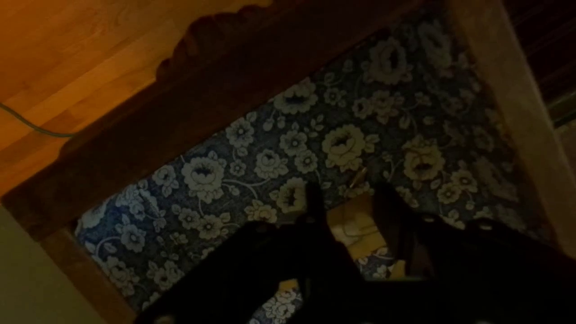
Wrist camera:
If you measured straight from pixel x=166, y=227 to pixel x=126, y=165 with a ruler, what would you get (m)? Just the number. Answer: 0.071
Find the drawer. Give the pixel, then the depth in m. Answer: x=179, y=108, 0.108 m
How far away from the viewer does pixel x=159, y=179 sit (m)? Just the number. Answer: 0.171
